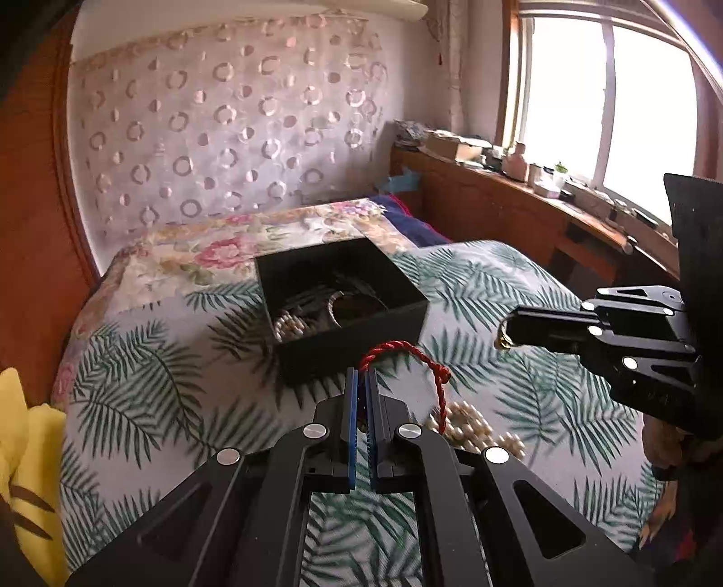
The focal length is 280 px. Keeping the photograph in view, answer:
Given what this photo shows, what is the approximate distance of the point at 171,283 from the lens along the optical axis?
78.1 centimetres

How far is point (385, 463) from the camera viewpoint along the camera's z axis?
68 mm

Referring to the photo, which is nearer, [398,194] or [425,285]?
[425,285]

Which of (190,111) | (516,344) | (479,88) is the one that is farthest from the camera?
(479,88)

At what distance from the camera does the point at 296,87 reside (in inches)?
56.38

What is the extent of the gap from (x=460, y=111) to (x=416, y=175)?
0.69m

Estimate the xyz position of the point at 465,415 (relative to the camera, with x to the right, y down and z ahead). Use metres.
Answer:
(0.081, 0.084, 0.193)

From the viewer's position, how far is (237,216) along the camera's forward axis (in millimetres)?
1212

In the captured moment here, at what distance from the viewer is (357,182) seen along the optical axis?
2.06 meters

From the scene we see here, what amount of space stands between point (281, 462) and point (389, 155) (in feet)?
7.77

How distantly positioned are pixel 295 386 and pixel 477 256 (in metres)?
0.34

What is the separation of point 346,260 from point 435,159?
67.27 inches

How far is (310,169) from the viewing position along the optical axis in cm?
186.5

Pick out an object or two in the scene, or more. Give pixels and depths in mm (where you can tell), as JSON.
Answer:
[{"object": "bed", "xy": [149, 398], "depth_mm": 188}, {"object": "red braided cord bracelet", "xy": [407, 352]}, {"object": "floral quilt", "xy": [217, 253], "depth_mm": 963}]

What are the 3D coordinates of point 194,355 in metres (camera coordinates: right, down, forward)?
(-0.163, 0.047, 0.233)

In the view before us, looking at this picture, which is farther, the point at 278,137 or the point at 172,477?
the point at 278,137

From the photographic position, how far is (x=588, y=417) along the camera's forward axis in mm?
188

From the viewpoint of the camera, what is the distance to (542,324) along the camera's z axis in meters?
0.12
